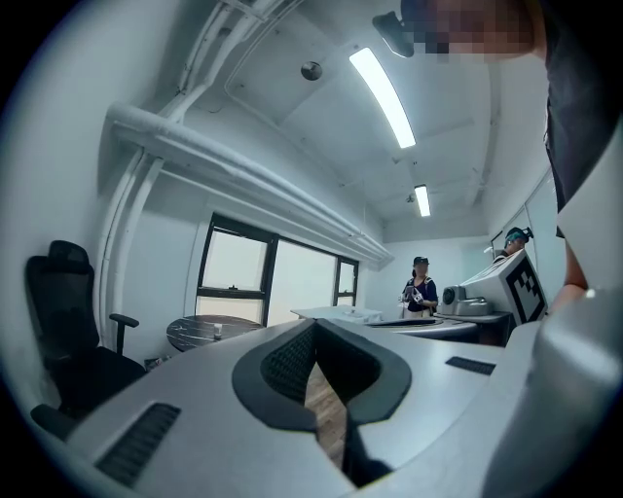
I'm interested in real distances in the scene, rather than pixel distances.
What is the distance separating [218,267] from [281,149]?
169.5cm

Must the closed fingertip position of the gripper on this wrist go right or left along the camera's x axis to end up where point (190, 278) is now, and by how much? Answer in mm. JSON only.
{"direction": "left", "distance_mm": 1077}

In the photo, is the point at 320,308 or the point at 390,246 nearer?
the point at 320,308

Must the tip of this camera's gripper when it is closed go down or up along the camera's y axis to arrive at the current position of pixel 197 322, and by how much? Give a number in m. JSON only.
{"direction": "down", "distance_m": 0.542}

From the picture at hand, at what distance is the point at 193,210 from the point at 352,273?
11.354 feet

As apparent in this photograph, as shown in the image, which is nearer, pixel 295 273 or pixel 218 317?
pixel 218 317

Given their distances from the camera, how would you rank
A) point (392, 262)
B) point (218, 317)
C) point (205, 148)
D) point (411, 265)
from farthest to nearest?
1. point (392, 262)
2. point (411, 265)
3. point (218, 317)
4. point (205, 148)

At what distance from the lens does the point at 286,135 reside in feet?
5.587

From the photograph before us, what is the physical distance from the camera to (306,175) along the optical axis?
6.658 ft

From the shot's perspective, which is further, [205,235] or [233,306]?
[233,306]

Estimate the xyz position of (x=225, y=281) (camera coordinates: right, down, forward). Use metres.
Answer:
(-1.049, 0.398, 1.596)

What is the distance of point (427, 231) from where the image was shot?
3.411m

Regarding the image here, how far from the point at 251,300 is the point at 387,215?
408.2 cm

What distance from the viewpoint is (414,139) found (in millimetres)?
1214

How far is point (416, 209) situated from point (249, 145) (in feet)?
13.253

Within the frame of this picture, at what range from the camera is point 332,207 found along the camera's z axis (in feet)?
8.011

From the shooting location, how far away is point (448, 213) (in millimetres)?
3075

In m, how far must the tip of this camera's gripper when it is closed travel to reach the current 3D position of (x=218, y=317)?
1.500

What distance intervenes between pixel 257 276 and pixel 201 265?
733mm

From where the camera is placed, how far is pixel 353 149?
2066 millimetres

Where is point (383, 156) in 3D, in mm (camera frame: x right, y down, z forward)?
(1161, -1538, 2084)

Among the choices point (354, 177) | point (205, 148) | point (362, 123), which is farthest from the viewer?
point (354, 177)

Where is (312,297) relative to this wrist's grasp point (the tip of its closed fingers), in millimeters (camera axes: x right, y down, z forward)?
(-9, 828, 2475)

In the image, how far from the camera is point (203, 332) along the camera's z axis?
2.696 ft

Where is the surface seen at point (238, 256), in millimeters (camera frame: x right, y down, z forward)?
(-938, 99, 1729)

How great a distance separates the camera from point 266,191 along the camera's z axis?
1.331 metres

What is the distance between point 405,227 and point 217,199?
4484 mm
